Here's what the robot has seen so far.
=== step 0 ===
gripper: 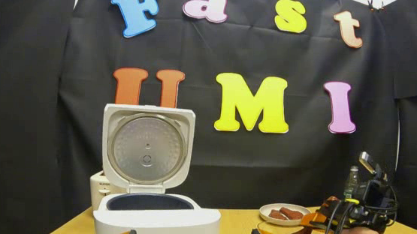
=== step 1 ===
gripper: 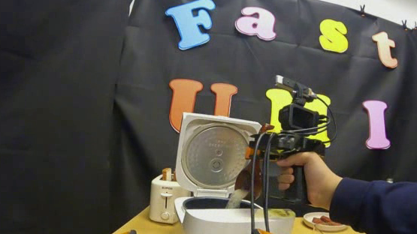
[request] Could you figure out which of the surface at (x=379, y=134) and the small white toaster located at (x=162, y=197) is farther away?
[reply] the surface at (x=379, y=134)
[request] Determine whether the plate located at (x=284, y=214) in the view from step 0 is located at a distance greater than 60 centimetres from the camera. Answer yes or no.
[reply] yes
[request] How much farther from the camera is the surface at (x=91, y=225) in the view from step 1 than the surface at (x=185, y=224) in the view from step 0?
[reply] 52.3 centimetres
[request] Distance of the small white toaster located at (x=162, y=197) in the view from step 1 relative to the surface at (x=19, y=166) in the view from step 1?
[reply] 49.0 centimetres
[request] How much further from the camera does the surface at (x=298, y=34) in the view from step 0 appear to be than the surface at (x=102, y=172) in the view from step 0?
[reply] 40.8 centimetres
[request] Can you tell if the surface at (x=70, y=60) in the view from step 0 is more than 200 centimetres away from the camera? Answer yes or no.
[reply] no
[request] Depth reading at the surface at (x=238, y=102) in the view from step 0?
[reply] 106.1 centimetres
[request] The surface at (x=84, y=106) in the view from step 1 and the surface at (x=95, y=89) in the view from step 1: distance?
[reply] 10.0 centimetres
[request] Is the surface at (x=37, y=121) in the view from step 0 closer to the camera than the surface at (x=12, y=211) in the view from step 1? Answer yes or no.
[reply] no
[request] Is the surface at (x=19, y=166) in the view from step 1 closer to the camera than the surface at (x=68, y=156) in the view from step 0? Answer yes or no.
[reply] yes
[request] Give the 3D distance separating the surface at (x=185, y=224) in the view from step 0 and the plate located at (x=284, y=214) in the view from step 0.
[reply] 61.2 centimetres
